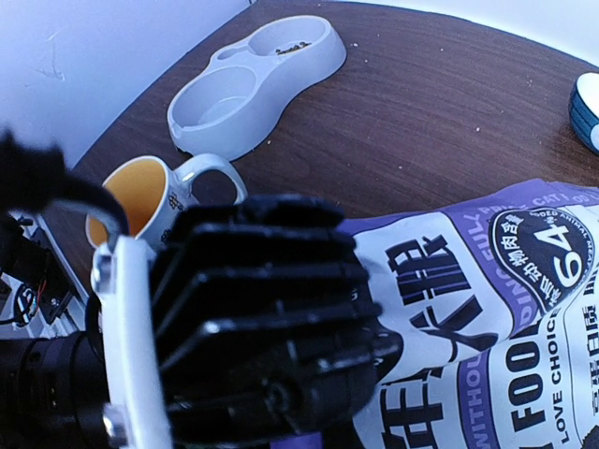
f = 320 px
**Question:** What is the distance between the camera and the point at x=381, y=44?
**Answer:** About 44.2 cm

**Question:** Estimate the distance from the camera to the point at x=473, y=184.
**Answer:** About 28.8 cm

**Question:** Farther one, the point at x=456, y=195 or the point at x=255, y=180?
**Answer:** The point at x=255, y=180

